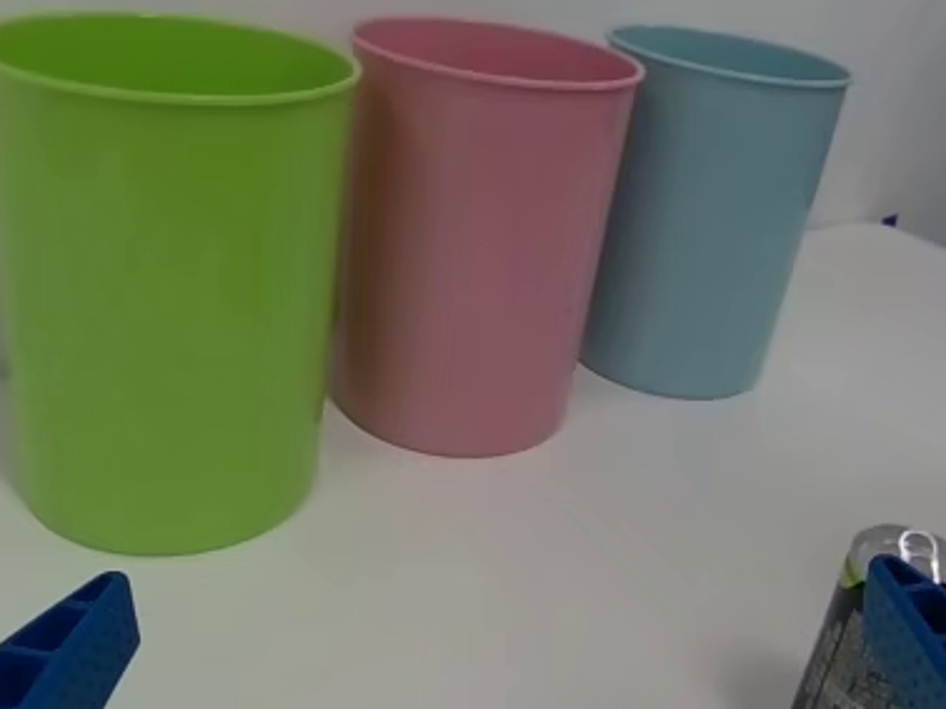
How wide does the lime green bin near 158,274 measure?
5.4 inches

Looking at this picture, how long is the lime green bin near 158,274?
10.3 inches

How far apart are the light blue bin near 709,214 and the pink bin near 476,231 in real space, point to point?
6.6 inches

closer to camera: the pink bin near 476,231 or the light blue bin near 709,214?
The pink bin

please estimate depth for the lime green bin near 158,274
15.3 inches

